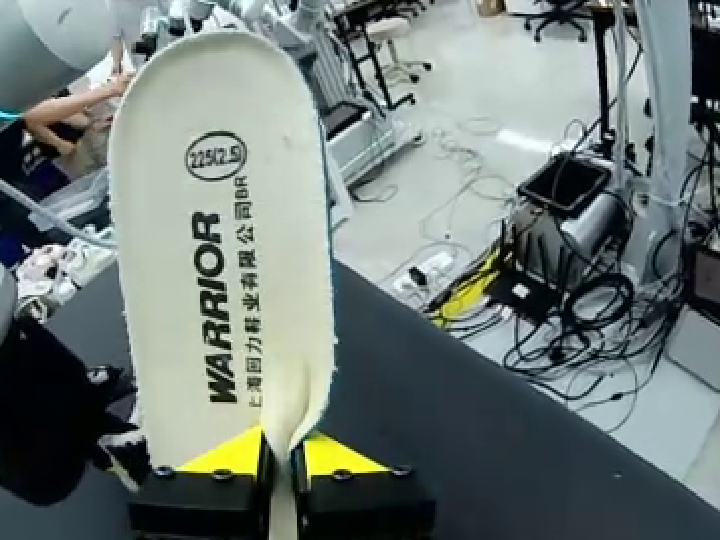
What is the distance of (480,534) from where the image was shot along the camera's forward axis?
0.266 meters

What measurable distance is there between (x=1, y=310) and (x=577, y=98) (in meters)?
2.657

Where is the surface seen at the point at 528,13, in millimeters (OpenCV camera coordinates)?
(1639, -2298, 3173)

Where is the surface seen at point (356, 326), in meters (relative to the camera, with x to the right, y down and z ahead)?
(-0.003, 0.059, 0.446)

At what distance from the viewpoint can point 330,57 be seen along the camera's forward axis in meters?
1.879

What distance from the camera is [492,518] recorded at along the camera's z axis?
271 mm

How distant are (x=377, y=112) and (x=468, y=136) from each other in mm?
530

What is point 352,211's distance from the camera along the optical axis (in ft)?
6.427

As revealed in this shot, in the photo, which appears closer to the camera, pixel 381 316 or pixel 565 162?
pixel 381 316

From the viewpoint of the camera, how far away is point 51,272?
121.7 cm

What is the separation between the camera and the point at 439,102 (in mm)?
2492

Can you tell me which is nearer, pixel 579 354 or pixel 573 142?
pixel 579 354

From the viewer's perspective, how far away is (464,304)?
130.8cm

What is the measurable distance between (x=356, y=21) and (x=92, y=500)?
95.83 inches

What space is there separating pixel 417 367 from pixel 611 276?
966mm

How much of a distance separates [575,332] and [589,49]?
2.612 m

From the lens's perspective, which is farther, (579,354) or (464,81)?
(464,81)

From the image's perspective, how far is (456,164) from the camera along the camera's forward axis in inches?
77.42

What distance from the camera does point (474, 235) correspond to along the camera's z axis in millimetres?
1611

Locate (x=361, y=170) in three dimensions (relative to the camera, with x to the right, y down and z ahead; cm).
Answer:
(1.2, -46.1, 196.1)

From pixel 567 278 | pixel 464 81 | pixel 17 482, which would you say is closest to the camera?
pixel 17 482

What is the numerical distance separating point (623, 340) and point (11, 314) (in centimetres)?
122.1

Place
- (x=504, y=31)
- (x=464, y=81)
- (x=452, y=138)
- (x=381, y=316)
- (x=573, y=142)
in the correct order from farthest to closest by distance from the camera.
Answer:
(x=504, y=31) > (x=464, y=81) > (x=452, y=138) > (x=573, y=142) > (x=381, y=316)
